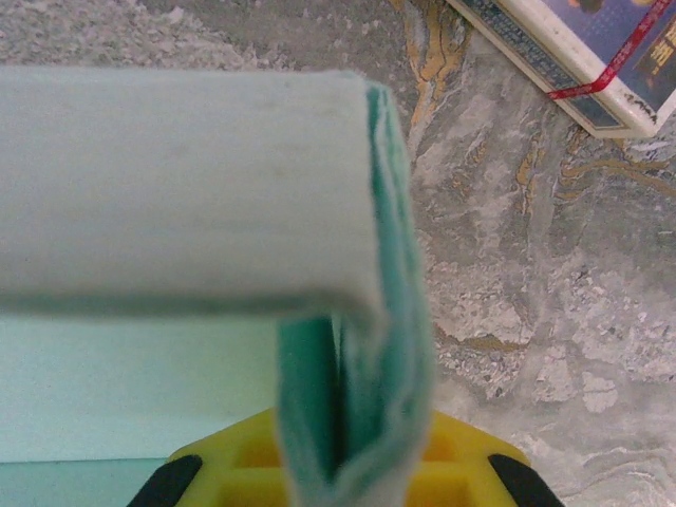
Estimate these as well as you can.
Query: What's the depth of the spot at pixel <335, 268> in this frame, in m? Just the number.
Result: 0.082
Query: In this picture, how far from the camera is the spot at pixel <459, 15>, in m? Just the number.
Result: 0.095
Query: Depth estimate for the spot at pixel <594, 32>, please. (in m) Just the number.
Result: 0.082
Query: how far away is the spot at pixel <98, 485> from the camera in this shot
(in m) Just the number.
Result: 0.115
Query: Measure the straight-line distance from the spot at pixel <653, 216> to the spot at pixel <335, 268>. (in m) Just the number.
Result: 0.097
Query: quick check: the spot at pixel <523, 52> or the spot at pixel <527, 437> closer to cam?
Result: spot at pixel <523, 52>
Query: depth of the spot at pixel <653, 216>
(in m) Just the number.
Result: 0.115
